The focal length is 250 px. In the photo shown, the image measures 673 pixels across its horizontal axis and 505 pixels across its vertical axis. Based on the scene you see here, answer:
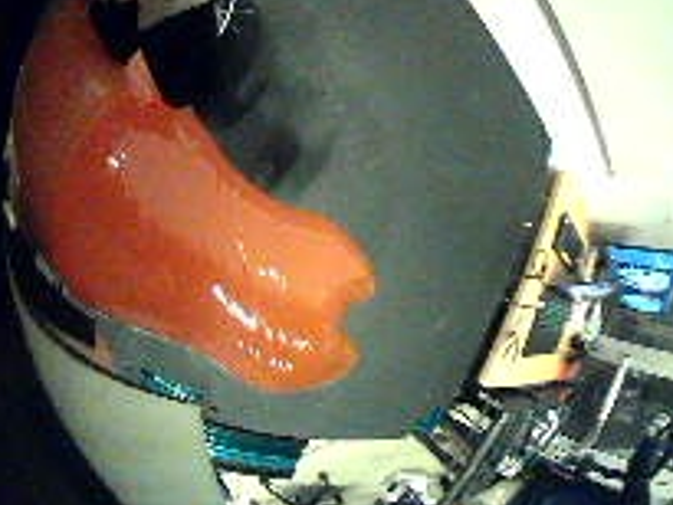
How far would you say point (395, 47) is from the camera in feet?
1.029

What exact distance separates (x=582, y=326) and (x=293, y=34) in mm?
1563

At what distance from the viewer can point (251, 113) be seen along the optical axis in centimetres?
29.5

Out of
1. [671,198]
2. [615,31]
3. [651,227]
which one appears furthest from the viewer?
[651,227]

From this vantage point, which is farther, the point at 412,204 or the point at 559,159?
the point at 559,159

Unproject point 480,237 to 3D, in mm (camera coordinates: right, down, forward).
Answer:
(286, -20, 452)

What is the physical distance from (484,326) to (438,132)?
0.439 m

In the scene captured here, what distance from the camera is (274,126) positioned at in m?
0.306

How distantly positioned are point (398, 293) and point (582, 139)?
2.277ft

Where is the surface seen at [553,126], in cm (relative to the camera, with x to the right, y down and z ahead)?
(60.3, -34.7, 46.6)

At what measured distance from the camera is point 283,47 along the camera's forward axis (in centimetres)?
28.0

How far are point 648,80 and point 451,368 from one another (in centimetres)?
79.7

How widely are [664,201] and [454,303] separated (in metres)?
0.874

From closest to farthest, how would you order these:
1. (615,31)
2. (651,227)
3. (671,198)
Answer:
(615,31) → (671,198) → (651,227)

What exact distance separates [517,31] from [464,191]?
0.414m

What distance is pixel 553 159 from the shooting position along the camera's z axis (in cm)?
57.8

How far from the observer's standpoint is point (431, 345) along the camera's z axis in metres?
0.458

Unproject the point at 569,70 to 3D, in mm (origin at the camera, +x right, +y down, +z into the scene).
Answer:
(499, -403, 289)

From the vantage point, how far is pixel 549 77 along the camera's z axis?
34.6 centimetres

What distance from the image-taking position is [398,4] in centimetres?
29.2

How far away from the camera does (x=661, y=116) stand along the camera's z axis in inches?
6.81

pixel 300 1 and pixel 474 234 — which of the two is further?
pixel 474 234

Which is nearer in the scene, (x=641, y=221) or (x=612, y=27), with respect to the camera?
(x=612, y=27)
